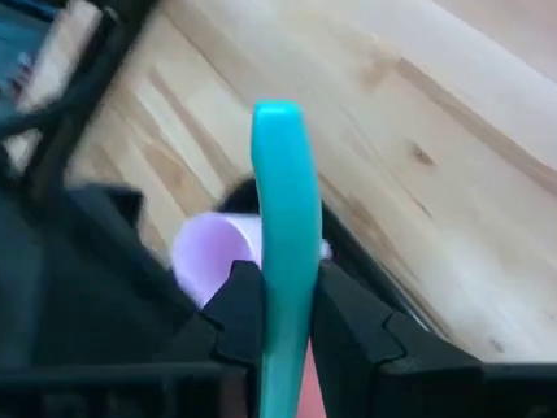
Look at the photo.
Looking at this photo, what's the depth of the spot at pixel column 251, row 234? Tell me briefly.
I'd estimate 31.5 cm.
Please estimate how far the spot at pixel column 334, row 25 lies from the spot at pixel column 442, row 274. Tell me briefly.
Close to 23.3 cm.
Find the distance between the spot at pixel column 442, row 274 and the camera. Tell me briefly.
It's about 32.6 cm away.
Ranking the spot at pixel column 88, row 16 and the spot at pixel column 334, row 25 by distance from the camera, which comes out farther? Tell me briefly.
The spot at pixel column 88, row 16 is the farther one.
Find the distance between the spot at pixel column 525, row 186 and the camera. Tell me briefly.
I'd estimate 29.9 cm.
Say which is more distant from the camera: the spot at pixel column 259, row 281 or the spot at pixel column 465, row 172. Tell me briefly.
The spot at pixel column 465, row 172 is the farther one.
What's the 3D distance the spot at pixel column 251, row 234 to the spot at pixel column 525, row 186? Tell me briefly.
That's roughly 19.4 cm.
